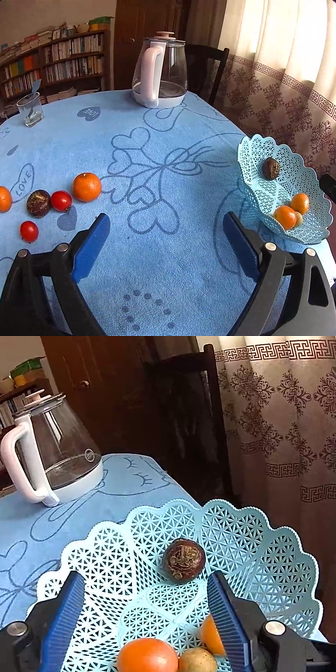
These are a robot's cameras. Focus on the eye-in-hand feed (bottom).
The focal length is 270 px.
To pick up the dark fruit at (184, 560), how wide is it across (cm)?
About 3.9 cm
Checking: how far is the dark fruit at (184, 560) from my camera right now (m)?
About 0.236 m
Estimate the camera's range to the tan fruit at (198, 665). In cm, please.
About 15.0 cm
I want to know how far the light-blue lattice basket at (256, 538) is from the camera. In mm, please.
About 224 mm
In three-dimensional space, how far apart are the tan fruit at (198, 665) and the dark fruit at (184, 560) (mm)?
About 103 mm
